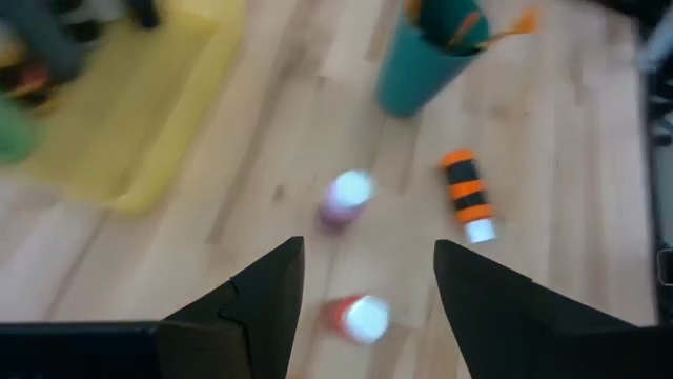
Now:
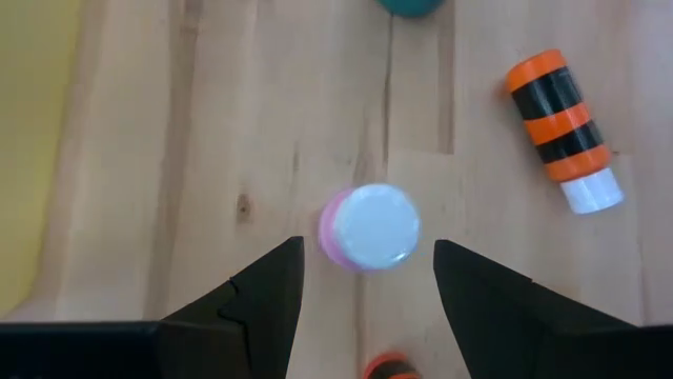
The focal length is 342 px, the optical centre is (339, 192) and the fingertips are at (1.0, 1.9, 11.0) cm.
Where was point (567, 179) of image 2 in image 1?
[467, 221]
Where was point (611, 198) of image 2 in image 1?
[489, 236]
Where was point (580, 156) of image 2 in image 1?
[475, 208]
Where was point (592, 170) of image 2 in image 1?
[481, 217]
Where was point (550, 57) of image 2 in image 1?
[466, 152]
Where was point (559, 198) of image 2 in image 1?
[462, 232]
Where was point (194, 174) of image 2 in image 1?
[257, 169]
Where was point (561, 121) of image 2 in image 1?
[468, 187]
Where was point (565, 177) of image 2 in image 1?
[466, 219]
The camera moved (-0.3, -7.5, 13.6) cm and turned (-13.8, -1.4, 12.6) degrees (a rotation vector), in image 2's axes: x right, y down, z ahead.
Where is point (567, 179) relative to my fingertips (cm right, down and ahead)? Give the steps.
In image 1: (467, 221)
Lens distortion: small
Without the rotation = (467, 221) rotated by (13.8, 1.4, -12.6) degrees = (473, 108)
Disparity in x = 473 - 567 = -94 px
Pixels from centre = 473 - 339 = 134 px
Depth = (focal length × move right - pixels from centre × move ahead) / disparity = (342 × (-0.3) - 134 × 13.6) / (-94) = (-102.6 - 1822.4) / (-94) = -1925 / (-94) = 20.5 cm
Right of the camera ≈ 13.9 cm
Down from the camera ≈ -0.8 cm
Offset = (right, down, depth) - fingertips = (13.9, -0.8, 20.5) - (1.0, 1.9, 11.0) = (12.9, -2.7, 9.5) cm
Is that point where the fingertips would close? no
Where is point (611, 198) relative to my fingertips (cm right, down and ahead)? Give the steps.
In image 1: (489, 236)
Lens distortion: small
Without the rotation = (489, 236) rotated by (13.8, 1.4, -12.6) degrees = (498, 118)
Disparity in x = 498 - 611 = -113 px
Pixels from centre = 498 - 339 = 159 px
Depth = (focal length × move right - pixels from centre × move ahead) / disparity = (342 × (-0.3) - 159 × 13.6) / (-113) = (-102.6 - 2162.4) / (-113) = -2265 / (-113) = 20.0 cm
Right of the camera ≈ 16.1 cm
Down from the camera ≈ 0.3 cm
Offset = (right, down, depth) - fingertips = (16.1, 0.3, 20.0) - (1.0, 1.9, 11.0) = (15.1, -1.6, 9.0) cm
Is that point where the fingertips would close? no
